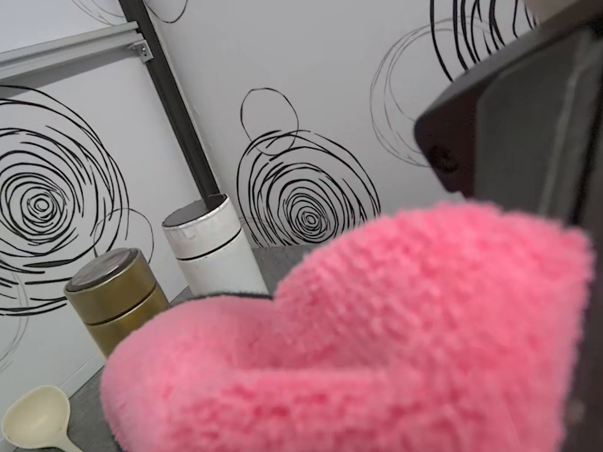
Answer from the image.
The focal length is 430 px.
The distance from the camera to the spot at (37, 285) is 63.5 centimetres.
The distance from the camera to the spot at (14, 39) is 64.1 centimetres.
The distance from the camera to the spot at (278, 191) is 85.4 centimetres.
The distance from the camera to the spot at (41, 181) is 65.5 centimetres.
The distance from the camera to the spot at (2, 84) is 62.3 centimetres.
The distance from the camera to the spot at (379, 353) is 4.7 centimetres.
